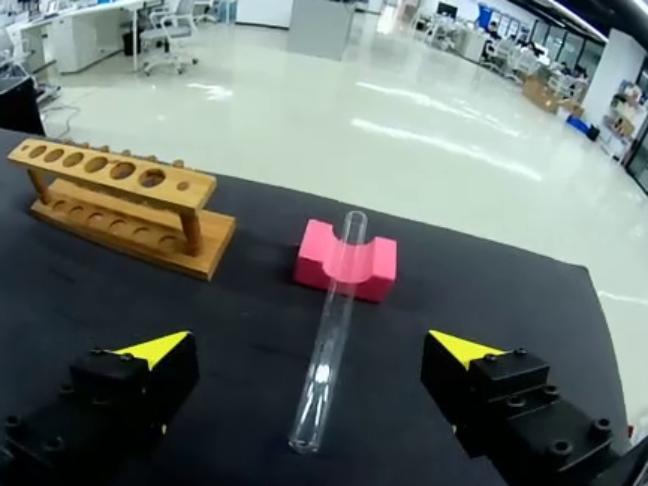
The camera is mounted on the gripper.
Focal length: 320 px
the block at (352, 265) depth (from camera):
26 centimetres
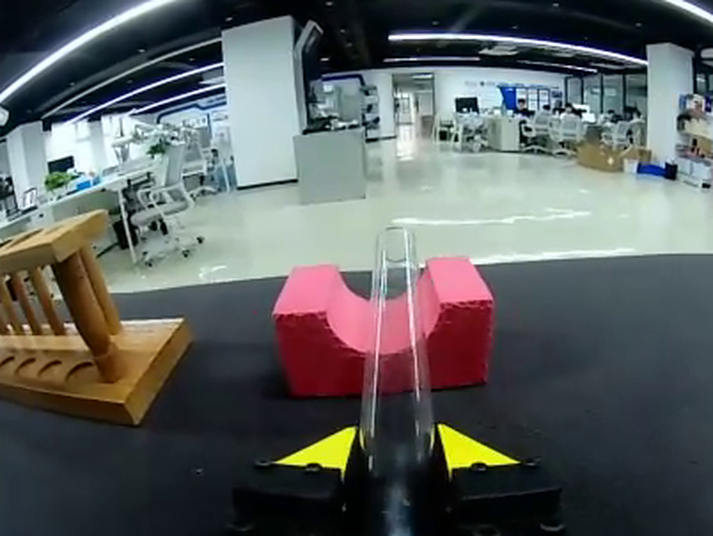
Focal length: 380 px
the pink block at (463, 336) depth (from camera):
13 centimetres
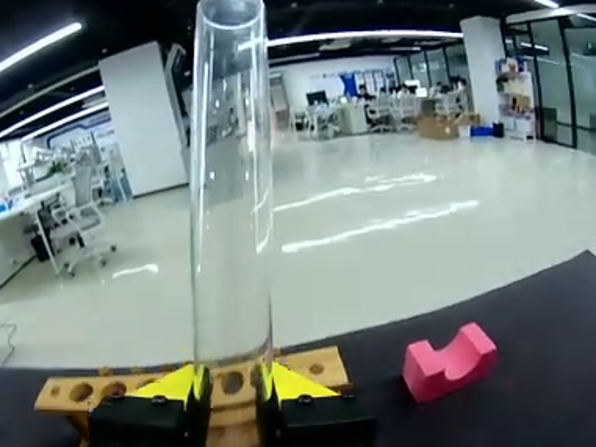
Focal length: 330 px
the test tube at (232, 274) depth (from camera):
8 centimetres
